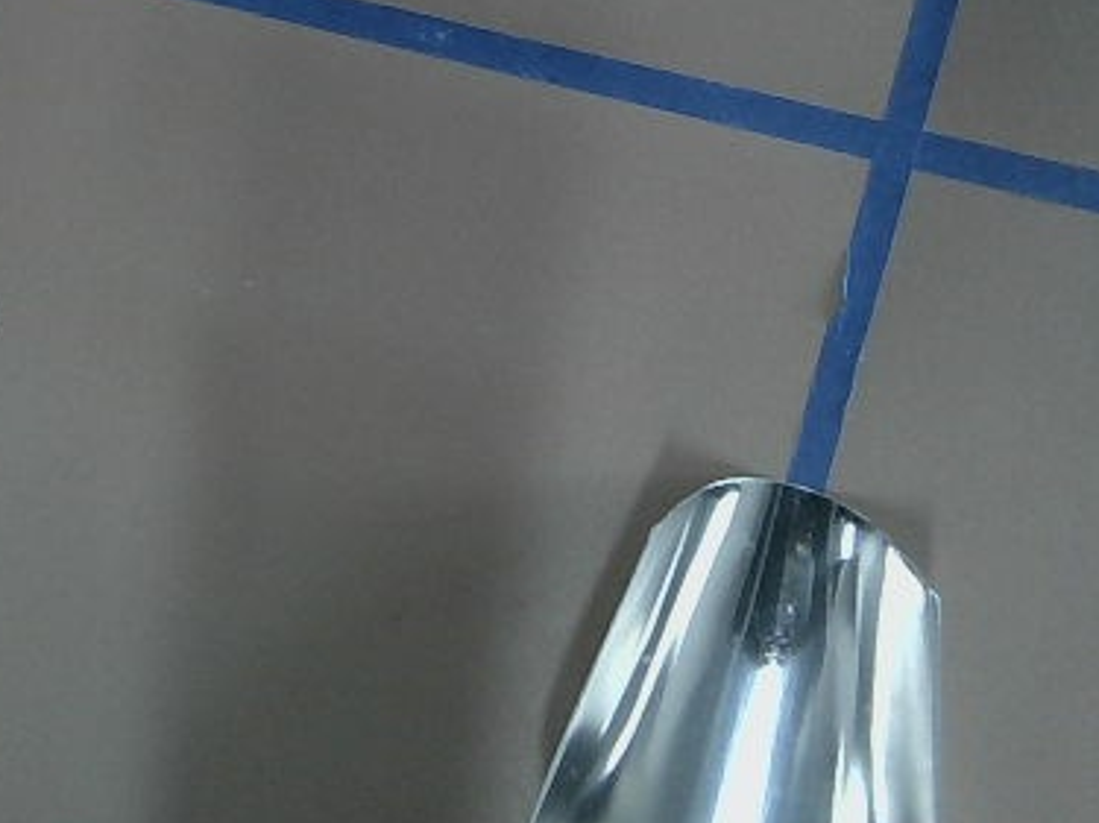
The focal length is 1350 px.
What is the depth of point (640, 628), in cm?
33.3
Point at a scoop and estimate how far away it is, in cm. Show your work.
Position in the image: (737, 801)
Opposite edges: (575, 713), (933, 713)
Size in pixels = 933 - 575 = 358 px
Real size ≈ 8.7 cm
Depth = focal length × real size / size in pixels = 1350 × 8.7 / 358 = 32.8 cm
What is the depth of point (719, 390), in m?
0.346
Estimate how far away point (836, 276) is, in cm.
34.2
